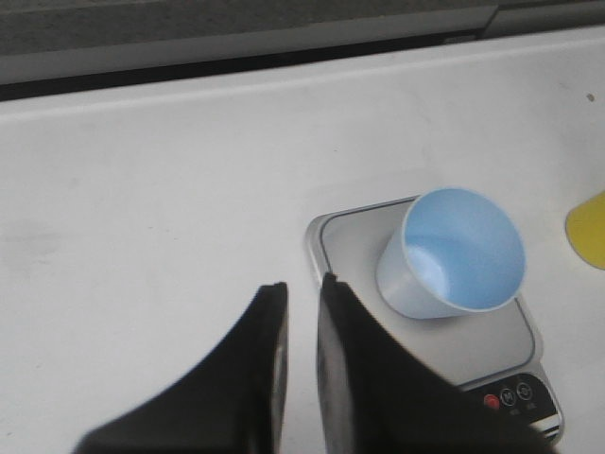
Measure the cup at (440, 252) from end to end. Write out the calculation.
True size ≈ 8.8 cm
Opposite edges: (379, 259), (522, 244)
Apparent size = √((522 − 379)² + (259 − 244)²) = 144 px
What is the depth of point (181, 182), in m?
0.39
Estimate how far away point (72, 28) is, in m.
0.33
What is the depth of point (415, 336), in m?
0.33
